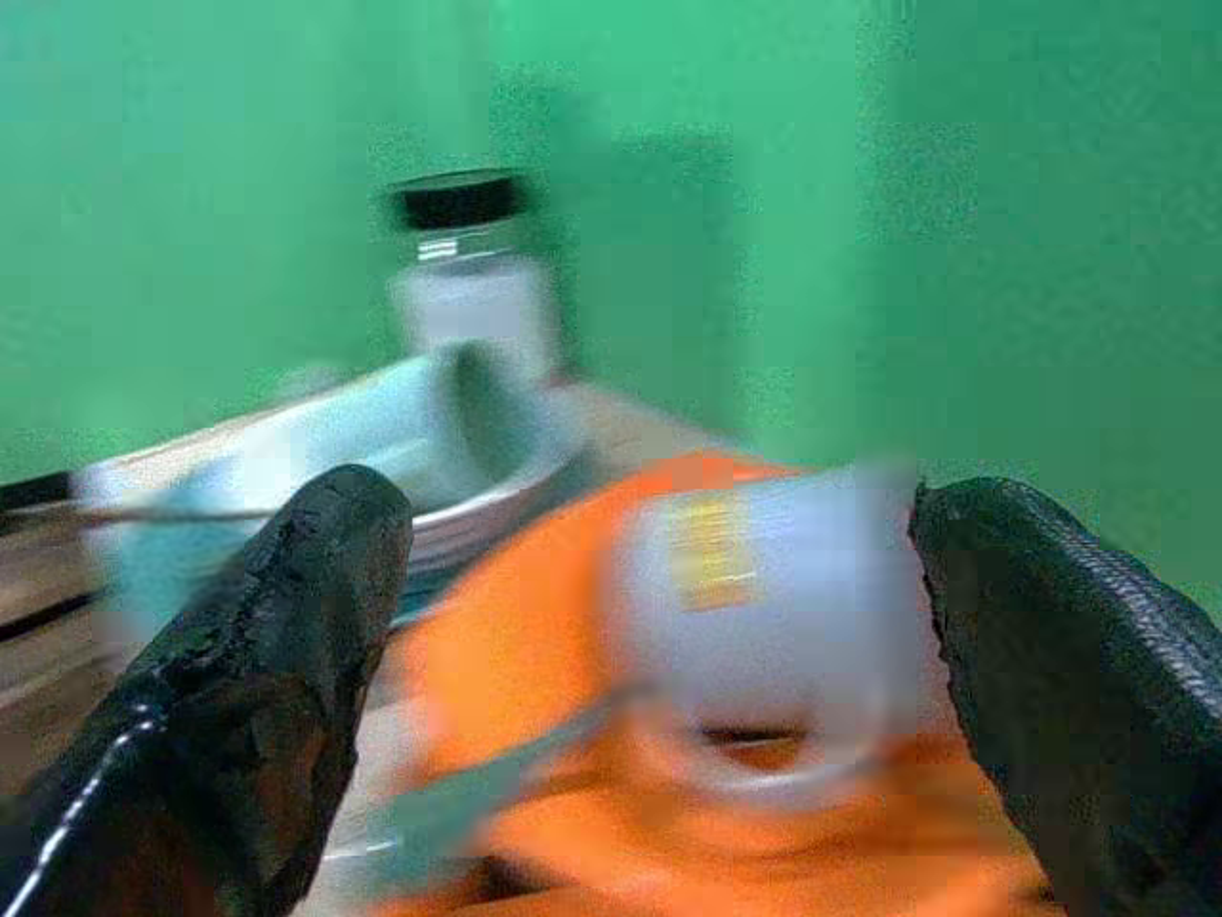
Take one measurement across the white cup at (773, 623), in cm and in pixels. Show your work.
Real size ≈ 8.5 cm
Opposite edges: (754, 483), (800, 809)
Size in the image = √((800 - 754)² + (809 - 483)²) = 329 px
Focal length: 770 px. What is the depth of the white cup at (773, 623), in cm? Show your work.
Depth = focal length × real size / size in the image = 770 × 8.5 / 329 = 19.9 cm
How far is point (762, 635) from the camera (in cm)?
19.7
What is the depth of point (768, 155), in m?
0.358
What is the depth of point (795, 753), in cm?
19.2
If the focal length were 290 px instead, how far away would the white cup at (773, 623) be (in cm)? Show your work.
Depth = focal length × real size / size in the image = 290 × 8.5 / 329 = 7.5 cm
